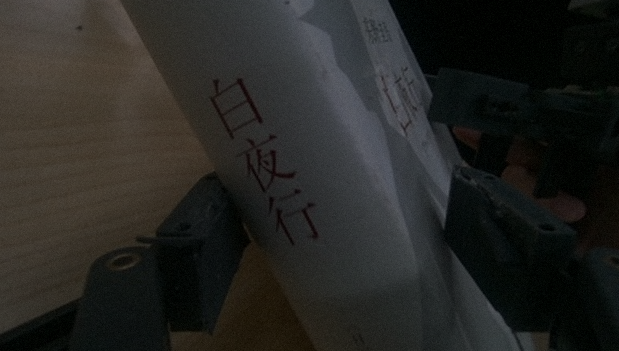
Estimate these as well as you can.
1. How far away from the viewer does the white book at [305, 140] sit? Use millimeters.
77 mm
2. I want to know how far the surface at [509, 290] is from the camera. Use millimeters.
72 mm
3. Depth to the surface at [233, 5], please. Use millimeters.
71 mm
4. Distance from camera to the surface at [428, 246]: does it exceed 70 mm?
Yes
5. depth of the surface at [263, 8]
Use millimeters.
72 mm
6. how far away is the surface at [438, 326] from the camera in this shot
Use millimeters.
84 mm
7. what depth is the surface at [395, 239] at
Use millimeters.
81 mm
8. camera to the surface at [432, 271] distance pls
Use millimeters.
86 mm
